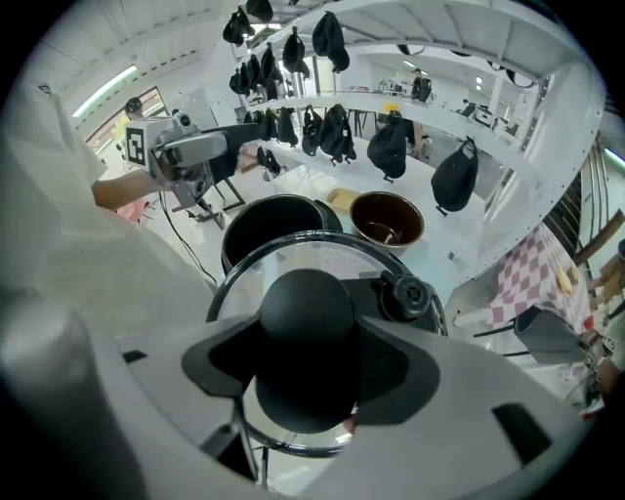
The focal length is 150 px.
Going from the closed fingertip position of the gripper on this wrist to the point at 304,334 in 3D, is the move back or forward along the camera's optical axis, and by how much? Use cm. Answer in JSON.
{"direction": "back", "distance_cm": 2.1}

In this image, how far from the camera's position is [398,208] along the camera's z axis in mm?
441

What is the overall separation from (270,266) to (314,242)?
5.3 centimetres

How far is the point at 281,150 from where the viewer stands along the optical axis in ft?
3.566

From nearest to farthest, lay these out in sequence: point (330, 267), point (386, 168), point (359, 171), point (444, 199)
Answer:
point (330, 267) < point (444, 199) < point (386, 168) < point (359, 171)

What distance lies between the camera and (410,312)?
0.331 ft

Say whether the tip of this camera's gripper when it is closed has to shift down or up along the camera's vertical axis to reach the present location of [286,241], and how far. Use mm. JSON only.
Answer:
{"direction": "up", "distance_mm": 58}

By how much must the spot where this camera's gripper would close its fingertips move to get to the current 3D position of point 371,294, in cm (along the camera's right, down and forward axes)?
(6.2, -0.9, 1.7)

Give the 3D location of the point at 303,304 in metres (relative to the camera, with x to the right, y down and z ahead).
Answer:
(-0.005, 0.038, 0.093)

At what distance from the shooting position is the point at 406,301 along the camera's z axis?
0.343ft

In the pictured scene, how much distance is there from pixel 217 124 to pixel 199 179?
14.210 feet

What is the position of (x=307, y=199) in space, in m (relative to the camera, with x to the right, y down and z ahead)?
(-0.008, -0.104, 0.323)

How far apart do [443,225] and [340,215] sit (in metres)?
0.476

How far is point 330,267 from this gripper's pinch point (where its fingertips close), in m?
0.057

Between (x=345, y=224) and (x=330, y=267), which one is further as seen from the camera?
(x=345, y=224)

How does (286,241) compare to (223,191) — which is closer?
(286,241)

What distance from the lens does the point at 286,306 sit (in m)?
0.094

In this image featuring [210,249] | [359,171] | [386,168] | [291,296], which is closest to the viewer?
[291,296]

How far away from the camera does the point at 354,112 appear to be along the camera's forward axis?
1.930 m

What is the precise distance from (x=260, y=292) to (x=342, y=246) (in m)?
0.098

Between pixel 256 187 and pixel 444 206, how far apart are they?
7.088 ft

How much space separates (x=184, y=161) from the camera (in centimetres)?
12.4

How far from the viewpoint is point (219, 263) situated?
4.374ft

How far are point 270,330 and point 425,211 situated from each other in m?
0.759

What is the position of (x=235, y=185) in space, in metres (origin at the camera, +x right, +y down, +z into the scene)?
(-1.219, -0.993, 2.161)

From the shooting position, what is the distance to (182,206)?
0.192 m

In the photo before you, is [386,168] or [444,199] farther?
[386,168]
